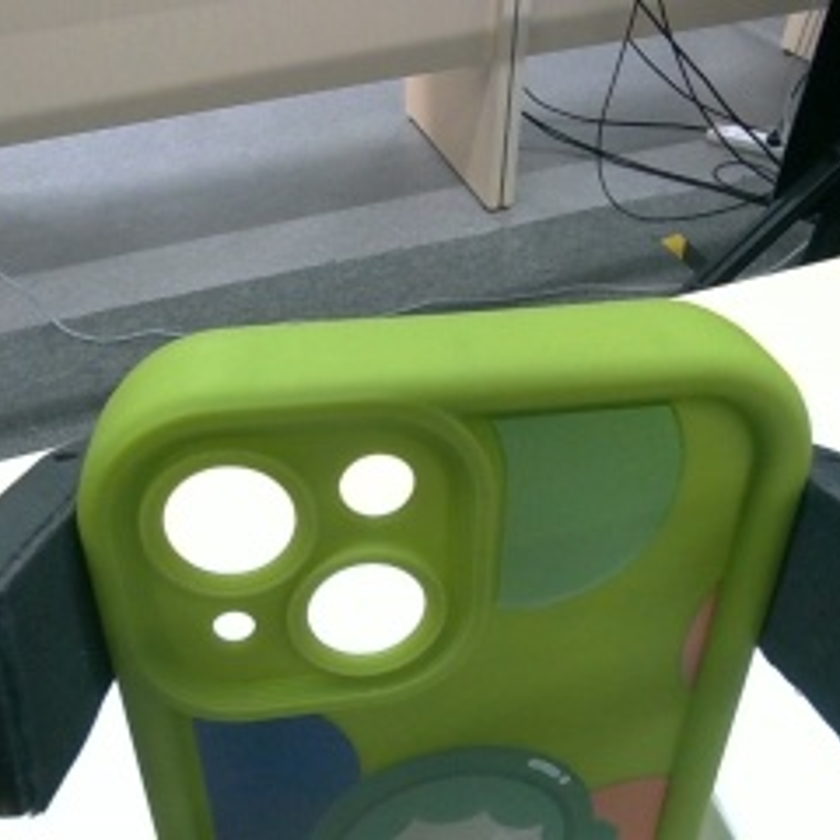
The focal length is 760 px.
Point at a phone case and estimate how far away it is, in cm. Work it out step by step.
Position in the image: (432, 516)
Edge pixels: (92, 570), (775, 570)
Size in pixels = 775 − 92 = 683 px
True size ≈ 6.7 cm
Distance = focal length × true size / size in pixels = 760 × 6.7 / 683 = 7.5 cm
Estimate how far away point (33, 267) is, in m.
1.638
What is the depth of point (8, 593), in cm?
6.2
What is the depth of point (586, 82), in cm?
211.6
